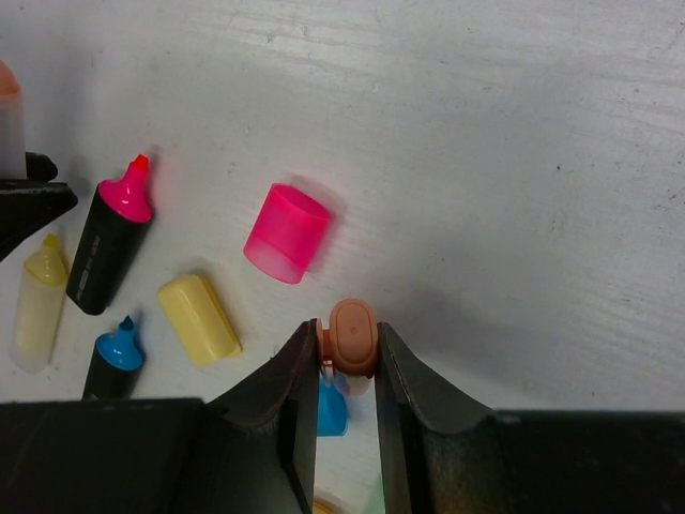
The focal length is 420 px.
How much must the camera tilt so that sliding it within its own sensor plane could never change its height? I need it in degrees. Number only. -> 29
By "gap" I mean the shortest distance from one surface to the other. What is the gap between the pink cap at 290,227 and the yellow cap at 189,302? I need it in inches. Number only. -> 1.3
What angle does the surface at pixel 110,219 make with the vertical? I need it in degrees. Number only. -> 86
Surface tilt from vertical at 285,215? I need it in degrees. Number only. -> 86
